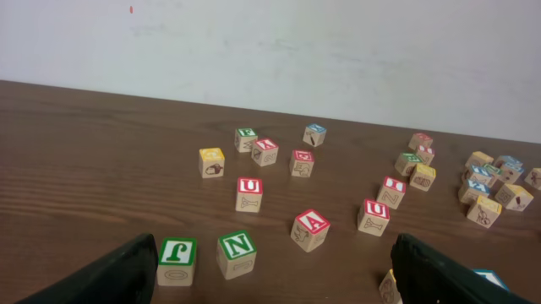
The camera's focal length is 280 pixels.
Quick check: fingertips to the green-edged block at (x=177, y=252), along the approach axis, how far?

4 inches.

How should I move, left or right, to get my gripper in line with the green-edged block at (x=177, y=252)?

Left.

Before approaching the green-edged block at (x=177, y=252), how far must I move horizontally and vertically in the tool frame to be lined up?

Left 3 inches and down 5 inches.

